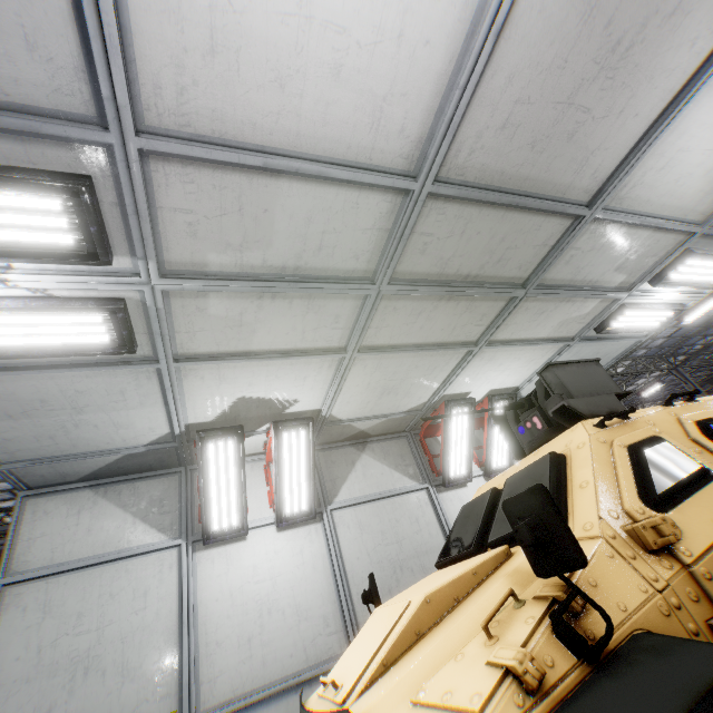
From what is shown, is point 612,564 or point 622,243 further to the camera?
point 622,243

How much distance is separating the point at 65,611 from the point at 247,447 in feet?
9.00

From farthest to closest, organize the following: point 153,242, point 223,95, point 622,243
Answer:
point 622,243
point 153,242
point 223,95

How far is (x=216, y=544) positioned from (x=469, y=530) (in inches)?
157

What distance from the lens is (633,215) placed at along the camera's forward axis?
382 cm

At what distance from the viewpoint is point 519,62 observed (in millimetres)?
2326

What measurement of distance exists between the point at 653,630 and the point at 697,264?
5639 millimetres

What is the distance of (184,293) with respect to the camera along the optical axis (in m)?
3.02

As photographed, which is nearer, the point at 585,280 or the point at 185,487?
the point at 585,280

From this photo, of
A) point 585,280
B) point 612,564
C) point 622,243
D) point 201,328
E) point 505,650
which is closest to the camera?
point 505,650

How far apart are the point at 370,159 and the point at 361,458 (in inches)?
200

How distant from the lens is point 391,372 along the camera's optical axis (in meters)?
5.10

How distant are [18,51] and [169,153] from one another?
0.70 metres

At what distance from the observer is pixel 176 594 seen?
15.0 ft

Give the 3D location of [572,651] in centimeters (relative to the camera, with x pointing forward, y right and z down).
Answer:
(115, 69, 95)

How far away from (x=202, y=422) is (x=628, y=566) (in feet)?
15.0

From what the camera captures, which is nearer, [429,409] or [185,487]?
[185,487]

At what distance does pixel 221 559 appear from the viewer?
16.2 feet

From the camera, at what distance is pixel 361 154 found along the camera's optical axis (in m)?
2.51

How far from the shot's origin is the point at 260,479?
574 cm

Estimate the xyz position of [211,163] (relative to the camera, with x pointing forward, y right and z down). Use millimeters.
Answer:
(2285, -932, -1239)

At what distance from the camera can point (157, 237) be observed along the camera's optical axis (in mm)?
2576

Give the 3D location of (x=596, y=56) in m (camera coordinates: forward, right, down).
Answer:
(2.43, 1.63, -2.04)
